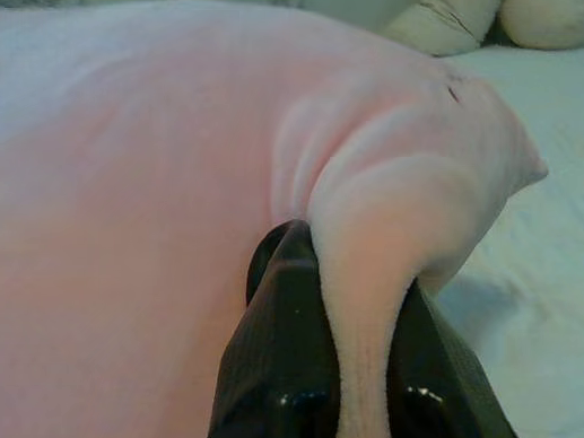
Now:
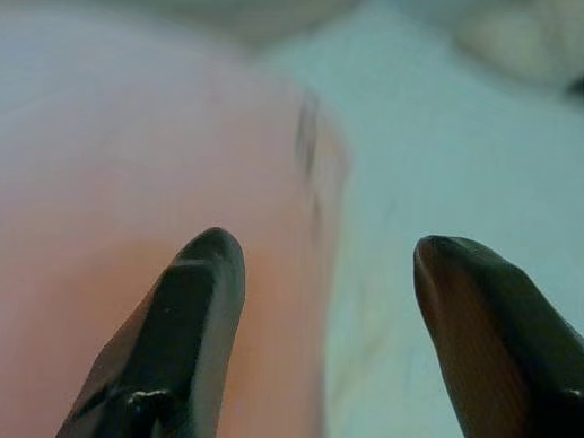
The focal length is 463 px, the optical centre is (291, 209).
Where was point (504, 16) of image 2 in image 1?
[407, 16]
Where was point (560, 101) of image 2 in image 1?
[476, 54]
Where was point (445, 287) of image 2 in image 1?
on the gripper
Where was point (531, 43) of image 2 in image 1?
[433, 26]
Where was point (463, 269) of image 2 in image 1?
on the gripper
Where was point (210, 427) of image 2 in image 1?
on the gripper
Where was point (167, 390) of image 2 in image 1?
on the gripper
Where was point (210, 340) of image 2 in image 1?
on the gripper
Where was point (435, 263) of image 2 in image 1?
on the gripper
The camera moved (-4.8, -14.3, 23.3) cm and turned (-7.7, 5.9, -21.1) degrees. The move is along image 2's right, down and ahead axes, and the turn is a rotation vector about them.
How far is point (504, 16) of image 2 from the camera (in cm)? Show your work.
In image 1: (407, 16)
Lens distortion: small
With the camera's turn undone = (407, 16) rotated by (7.7, -5.9, 21.1) degrees = (438, -4)
Shift in x = 438 - 504 = -66 px
Pixels from centre = 438 - 291 = 147 px
Depth = (focal length * move right - pixels from centre * move ahead) / shift = (463 * (-4.8) - 147 * 23.3) / (-66) = (-2222.4 - 3425.1) / (-66) = -5647.5 / (-66) = 85.6 cm
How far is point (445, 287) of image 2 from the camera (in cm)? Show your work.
In image 1: it moves with the camera, so can't triangulate
Estimated depth: about 8.8 cm
